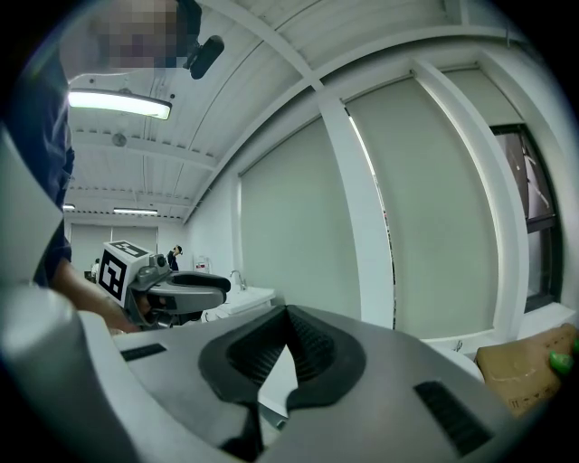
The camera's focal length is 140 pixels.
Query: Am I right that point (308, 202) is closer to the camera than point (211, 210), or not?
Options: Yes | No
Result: Yes
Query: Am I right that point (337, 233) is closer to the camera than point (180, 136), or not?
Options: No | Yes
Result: Yes
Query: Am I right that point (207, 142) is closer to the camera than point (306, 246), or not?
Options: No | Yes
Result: No
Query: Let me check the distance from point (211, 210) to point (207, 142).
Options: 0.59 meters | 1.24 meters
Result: 1.24 meters
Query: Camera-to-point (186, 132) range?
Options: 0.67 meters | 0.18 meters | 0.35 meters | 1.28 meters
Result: 1.28 meters
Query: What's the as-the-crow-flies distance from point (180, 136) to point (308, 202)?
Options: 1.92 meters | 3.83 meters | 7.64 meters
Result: 1.92 meters
